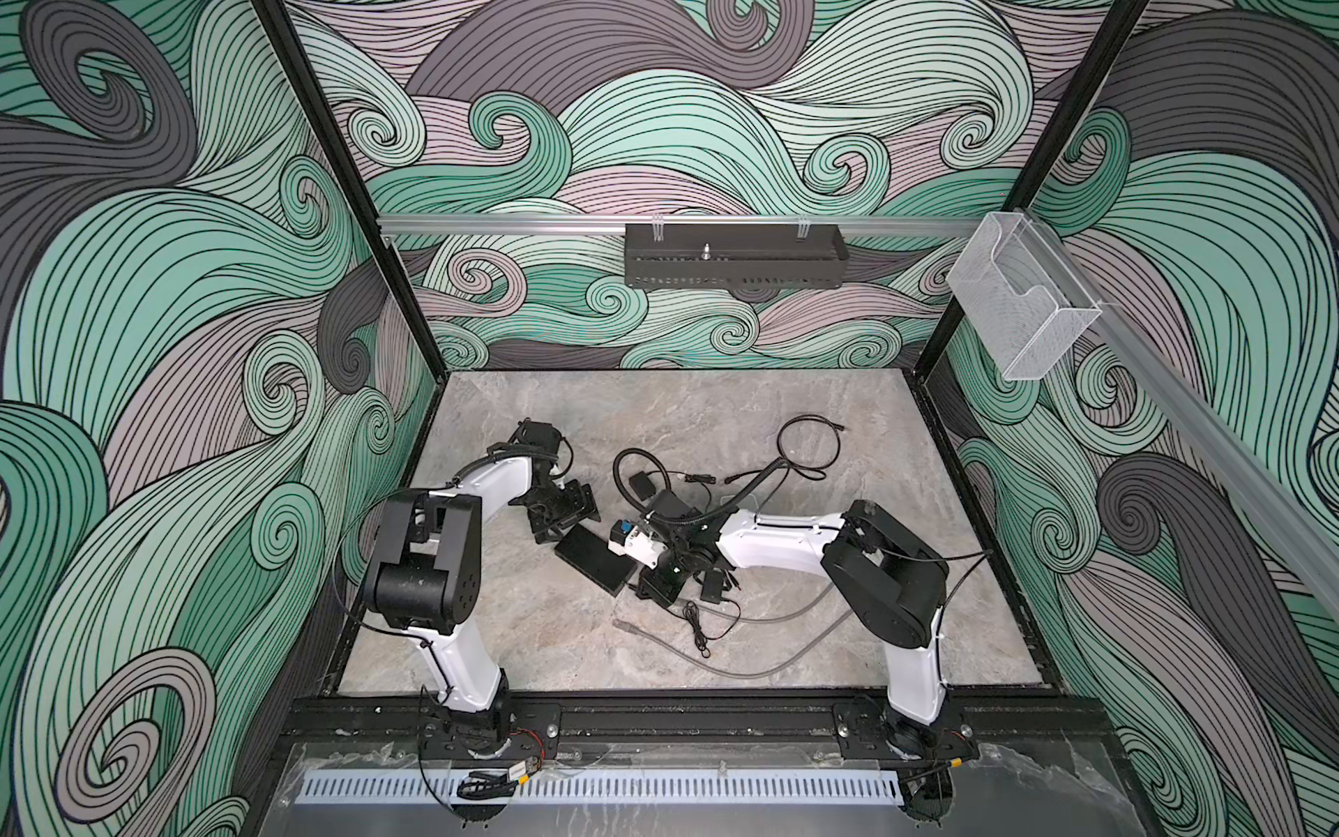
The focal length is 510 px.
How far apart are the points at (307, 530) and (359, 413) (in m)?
0.234
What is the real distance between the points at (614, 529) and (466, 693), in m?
0.308
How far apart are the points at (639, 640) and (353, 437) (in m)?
0.638
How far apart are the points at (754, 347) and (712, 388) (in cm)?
15.3
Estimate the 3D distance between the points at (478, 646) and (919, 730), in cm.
56.1
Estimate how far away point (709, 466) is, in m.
1.074
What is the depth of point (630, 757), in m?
0.727
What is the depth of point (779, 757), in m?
0.731
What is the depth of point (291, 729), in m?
0.755
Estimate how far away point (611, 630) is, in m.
0.851
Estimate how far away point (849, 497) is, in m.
1.021
